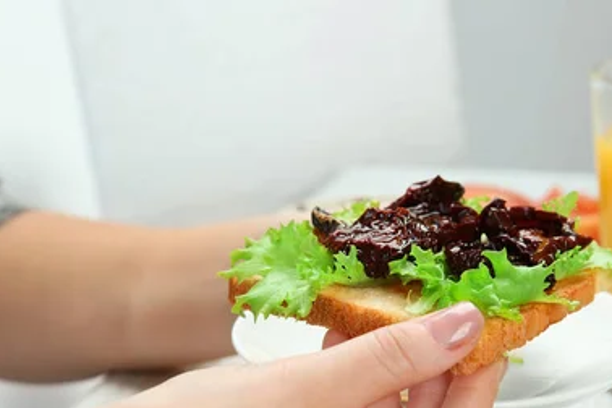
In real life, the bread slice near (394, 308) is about 11.8 centimetres long.
